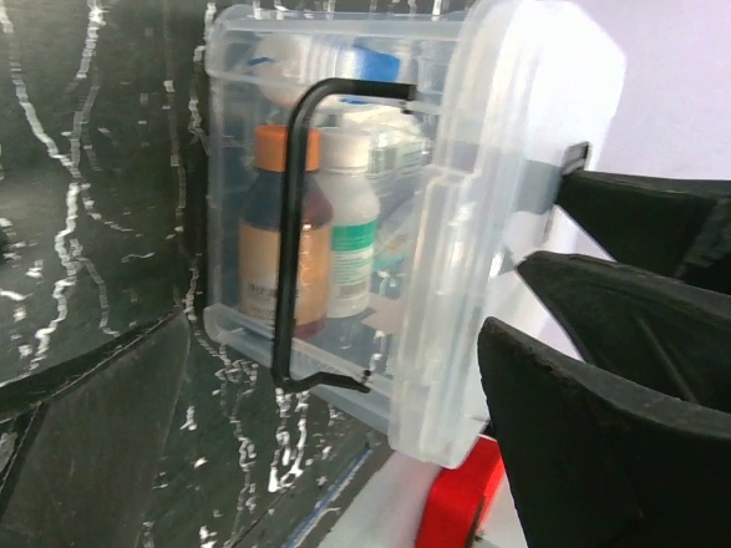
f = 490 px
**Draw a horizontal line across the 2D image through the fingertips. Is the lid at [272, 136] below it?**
No.

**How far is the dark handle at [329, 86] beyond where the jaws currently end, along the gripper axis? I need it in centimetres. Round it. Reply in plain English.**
Depth-wise, along the approach, the dark handle at [329, 86] lies in front of the fingers by 5 cm.

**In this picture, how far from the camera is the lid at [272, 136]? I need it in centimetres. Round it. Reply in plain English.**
The estimated depth of the lid at [272, 136] from the camera is 20 cm.

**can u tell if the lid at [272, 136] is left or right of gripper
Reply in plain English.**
With the gripper as reference, the lid at [272, 136] sits to the left.

